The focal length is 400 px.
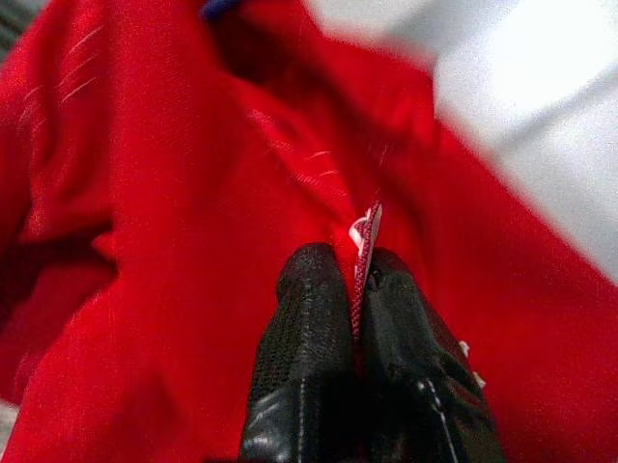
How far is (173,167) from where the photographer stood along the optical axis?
10.6 centimetres

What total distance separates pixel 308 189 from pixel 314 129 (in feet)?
0.076

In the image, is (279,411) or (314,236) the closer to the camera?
(279,411)

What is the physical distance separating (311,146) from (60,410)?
108 mm

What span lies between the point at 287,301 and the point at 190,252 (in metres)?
0.042

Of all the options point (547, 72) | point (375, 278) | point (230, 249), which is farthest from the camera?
point (547, 72)

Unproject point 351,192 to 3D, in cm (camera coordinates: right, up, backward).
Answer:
(1.0, 1.1, -11.0)

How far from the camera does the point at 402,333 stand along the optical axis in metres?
0.062

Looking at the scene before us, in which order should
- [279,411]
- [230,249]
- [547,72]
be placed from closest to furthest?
[279,411] < [230,249] < [547,72]

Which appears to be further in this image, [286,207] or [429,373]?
[286,207]

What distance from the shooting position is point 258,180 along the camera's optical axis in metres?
0.111

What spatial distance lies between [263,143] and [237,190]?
1.7 cm

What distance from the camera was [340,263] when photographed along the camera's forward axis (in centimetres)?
8.1

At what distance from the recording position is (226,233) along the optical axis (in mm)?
104

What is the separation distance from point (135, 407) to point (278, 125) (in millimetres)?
88

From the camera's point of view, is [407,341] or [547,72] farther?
[547,72]

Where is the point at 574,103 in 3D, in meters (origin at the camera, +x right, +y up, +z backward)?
(0.092, 0.045, -0.139)

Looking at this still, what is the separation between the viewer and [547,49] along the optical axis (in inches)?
6.11

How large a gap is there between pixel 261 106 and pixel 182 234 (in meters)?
0.045

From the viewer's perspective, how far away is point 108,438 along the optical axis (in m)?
0.106

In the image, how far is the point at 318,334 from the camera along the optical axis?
6.2 cm

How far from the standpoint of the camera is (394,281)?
0.072 m

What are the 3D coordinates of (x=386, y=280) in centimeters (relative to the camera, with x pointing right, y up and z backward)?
(1.4, -0.9, -7.3)
